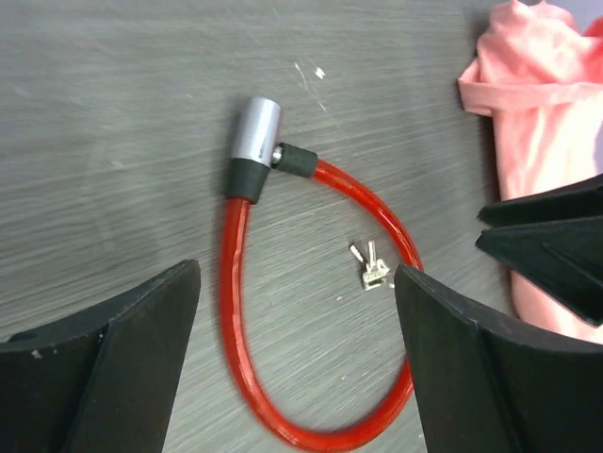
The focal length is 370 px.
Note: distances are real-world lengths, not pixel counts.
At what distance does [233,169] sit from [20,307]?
112mm

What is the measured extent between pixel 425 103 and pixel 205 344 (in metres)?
0.258

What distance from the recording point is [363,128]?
0.891ft

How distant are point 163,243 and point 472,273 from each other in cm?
28.6

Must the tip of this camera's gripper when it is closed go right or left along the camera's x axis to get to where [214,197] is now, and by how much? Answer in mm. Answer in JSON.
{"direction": "left", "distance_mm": 46}

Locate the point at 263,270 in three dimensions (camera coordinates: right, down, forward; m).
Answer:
(-0.023, 0.025, 0.222)

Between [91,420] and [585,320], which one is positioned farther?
[585,320]

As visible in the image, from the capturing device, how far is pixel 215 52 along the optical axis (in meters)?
0.207

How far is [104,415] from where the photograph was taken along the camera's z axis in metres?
0.077

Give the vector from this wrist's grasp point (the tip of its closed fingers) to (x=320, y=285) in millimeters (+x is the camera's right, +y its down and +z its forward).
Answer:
(15, 21, 97)

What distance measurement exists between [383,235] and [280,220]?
0.093m

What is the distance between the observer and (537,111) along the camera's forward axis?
352mm

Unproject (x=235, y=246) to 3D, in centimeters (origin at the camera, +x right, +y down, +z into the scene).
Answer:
(-3.6, 1.0, 19.8)

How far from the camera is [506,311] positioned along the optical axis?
0.386m

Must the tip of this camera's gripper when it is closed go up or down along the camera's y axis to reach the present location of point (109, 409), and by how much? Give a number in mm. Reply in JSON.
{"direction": "down", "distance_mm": 22}

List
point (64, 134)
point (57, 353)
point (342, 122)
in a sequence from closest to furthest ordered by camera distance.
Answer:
point (57, 353), point (64, 134), point (342, 122)

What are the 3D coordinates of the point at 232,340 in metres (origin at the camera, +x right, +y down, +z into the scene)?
(-0.038, 0.060, 0.200)

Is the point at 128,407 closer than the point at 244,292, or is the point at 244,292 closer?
the point at 128,407

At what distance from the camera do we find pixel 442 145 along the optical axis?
0.327 meters

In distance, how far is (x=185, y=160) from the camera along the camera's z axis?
196 millimetres

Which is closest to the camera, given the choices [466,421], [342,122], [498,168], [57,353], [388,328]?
[57,353]

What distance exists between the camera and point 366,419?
0.879 ft

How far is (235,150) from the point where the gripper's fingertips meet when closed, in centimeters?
8.1

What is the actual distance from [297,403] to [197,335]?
8.4 cm

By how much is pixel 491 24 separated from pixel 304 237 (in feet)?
0.953

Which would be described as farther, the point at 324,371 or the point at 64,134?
the point at 324,371

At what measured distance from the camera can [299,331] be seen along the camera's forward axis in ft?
0.774
